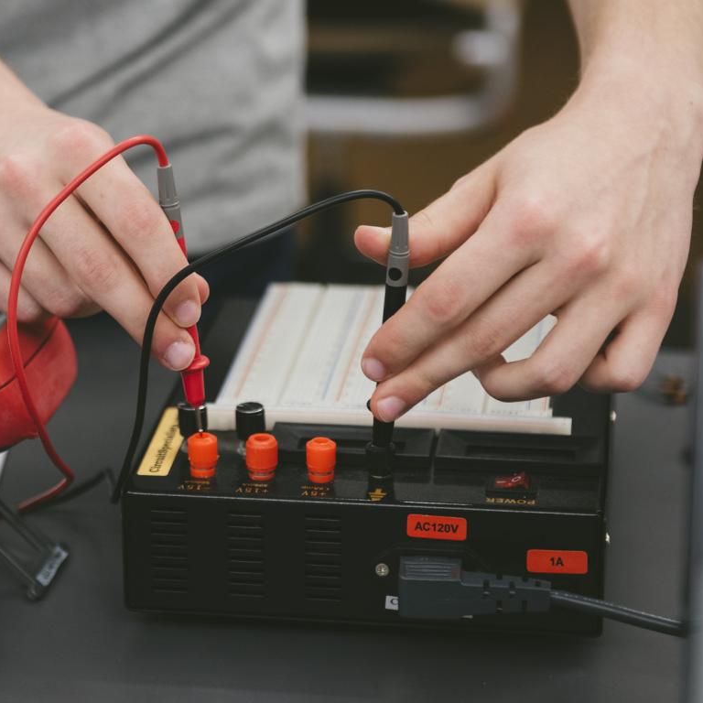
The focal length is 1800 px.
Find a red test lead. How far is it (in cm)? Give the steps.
Location: (174, 219)
Edges: (166, 164), (203, 427)
Apparent size = sqrt((203 - 166)^2 + (427 - 164)^2) = 266 px
Physical size ≈ 13.0 cm
Distance = focal length * physical size / apparent size = 1800 * 13.0 / 266 = 88.0 cm
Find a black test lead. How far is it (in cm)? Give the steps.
Location: (389, 308)
Edges: (378, 475), (402, 211)
Apparent size = sqrt((402 - 378)^2 + (475 - 211)^2) = 265 px
Physical size ≈ 12.5 cm
Distance = focal length * physical size / apparent size = 1800 * 12.5 / 265 = 84.9 cm
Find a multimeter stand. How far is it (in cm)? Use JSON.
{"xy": [31, 537], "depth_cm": 90.2}
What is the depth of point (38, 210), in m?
0.864
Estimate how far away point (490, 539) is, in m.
0.823
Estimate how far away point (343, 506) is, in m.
0.827
